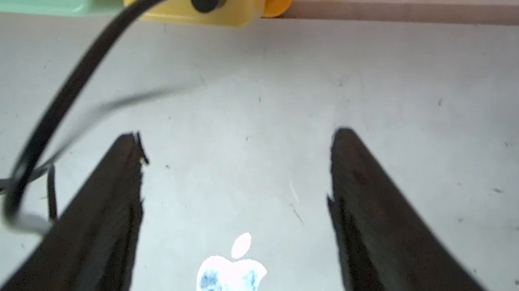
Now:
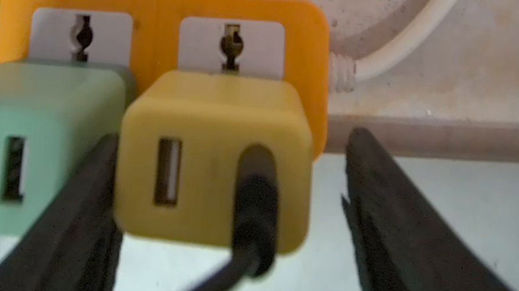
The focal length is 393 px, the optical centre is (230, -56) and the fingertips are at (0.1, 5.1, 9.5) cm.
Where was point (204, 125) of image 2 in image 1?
out of view
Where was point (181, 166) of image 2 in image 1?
out of view
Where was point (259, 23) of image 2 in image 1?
out of view
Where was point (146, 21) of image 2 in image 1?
out of view
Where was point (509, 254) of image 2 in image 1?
[450, 93]
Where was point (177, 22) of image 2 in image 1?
out of view
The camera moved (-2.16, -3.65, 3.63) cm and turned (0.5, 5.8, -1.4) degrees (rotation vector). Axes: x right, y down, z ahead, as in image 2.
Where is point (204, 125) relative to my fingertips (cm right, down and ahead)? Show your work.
Match in image 1: out of view, so can't triangulate
Depth by eye ≈ 8.3 cm
Right of the camera ≈ -0.5 cm
Down from the camera ≈ 3.6 cm
From the fingertips = (right, down, depth) - fingertips = (-0.5, 3.6, 8.3) - (0.1, 5.1, 9.5) = (-0.6, -1.5, -1.2) cm
Would closing now pinch that exact spot? no
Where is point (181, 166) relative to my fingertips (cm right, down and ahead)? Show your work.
Match in image 1: out of view, so can't triangulate
Depth by eye ≈ 8.2 cm
Right of the camera ≈ -1.0 cm
Down from the camera ≈ 4.3 cm
From the fingertips = (right, down, depth) - fingertips = (-1.0, 4.3, 8.2) - (0.1, 5.1, 9.5) = (-1.1, -0.8, -1.3) cm
Would closing now pinch that exact spot? maybe
